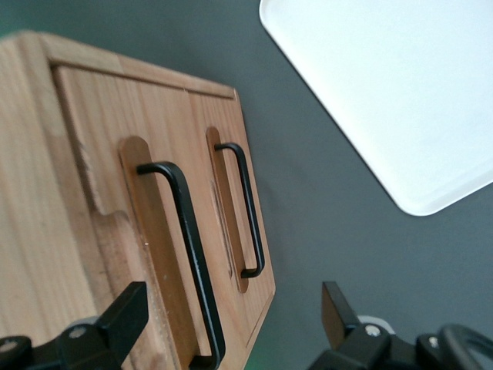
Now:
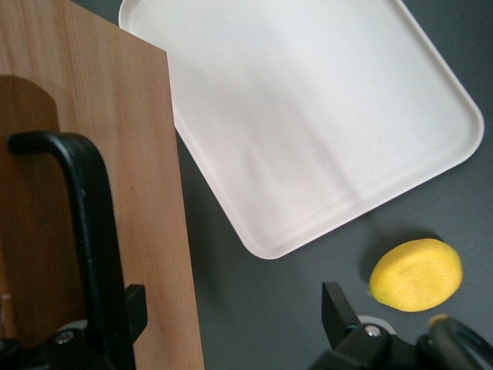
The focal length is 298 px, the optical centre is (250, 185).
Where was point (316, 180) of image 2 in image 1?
[469, 143]
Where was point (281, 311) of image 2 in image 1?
[429, 259]
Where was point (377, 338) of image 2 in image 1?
on the gripper
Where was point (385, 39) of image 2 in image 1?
out of view
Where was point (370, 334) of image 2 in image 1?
on the gripper
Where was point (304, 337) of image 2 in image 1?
[452, 279]
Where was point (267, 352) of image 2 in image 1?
[415, 297]
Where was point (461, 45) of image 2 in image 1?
out of view
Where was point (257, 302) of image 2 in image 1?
[405, 255]
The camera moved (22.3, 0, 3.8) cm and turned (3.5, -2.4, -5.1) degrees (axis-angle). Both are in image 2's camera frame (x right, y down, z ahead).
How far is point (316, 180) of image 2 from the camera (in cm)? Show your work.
Same point in image 1: (469, 143)
Lens distortion: small
Without the rotation = (469, 143) rotated by (-3.5, 2.4, 5.1) degrees = (490, 181)
Parallax in x = 490 − 316 = 174 px
Pixels from centre = 490 − 250 = 240 px
Depth = (focal length × move right − pixels from centre × move ahead) ÷ parallax = (298 × 22.3 − 240 × 3.8) ÷ 174 = (6645.4 − 912) ÷ 174 = 5733.4 ÷ 174 = 33.0 cm
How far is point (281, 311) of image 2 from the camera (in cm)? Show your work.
Same point in image 1: (429, 259)
Lens distortion: small
Without the rotation = (429, 259) rotated by (-3.5, 2.4, 5.1) degrees = (442, 298)
Parallax in x = 442 − 281 = 161 px
Pixels from centre = 442 − 250 = 192 px
Depth = (focal length × move right − pixels from centre × move ahead) ÷ parallax = (298 × 22.3 − 192 × 3.8) ÷ 161 = (6645.4 − 729.6) ÷ 161 = 5915.8 ÷ 161 = 36.7 cm
